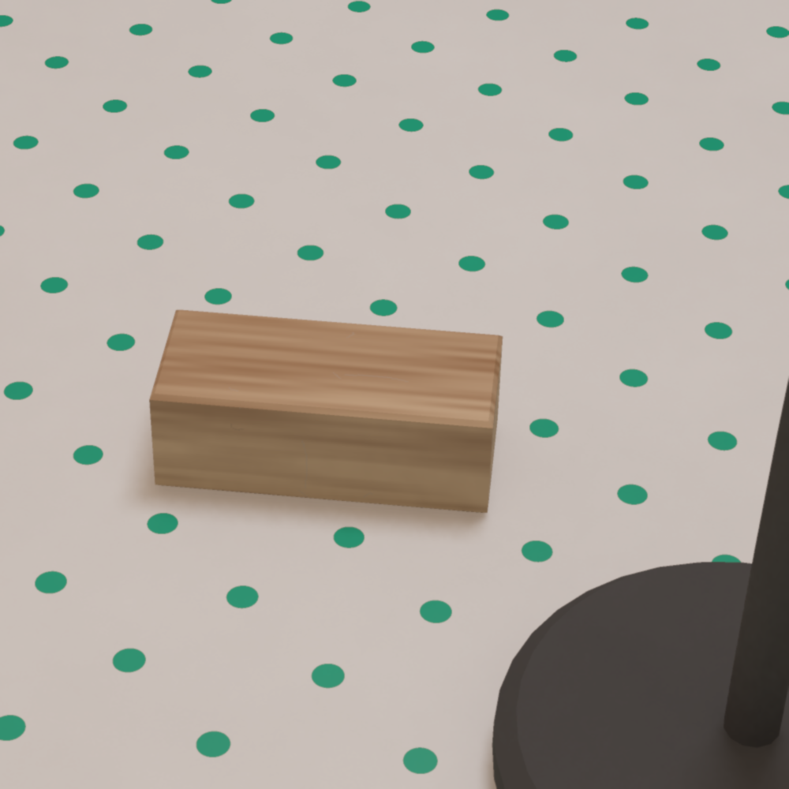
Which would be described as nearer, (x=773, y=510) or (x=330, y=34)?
(x=773, y=510)

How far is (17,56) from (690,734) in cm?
37.5

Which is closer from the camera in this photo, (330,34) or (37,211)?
(37,211)

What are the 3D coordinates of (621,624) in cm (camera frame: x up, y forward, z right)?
(-5.6, 54.0, 5.5)

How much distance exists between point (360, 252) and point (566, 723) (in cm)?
21.3

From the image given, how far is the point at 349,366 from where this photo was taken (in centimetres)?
59.1

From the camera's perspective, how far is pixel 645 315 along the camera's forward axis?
0.663 meters

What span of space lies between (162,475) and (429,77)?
0.726ft

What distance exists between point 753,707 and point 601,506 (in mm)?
107

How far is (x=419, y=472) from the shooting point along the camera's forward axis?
587mm

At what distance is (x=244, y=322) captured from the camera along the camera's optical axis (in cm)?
60.4

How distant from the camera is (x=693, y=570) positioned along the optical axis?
555 mm

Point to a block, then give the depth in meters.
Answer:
(327, 410), 0.578 meters

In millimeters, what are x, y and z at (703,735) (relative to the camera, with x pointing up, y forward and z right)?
(-78, 513, 71)

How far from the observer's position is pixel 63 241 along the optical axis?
685mm

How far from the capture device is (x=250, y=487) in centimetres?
59.7

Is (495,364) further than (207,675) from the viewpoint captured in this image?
Yes

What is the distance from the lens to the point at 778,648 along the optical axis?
0.490 m
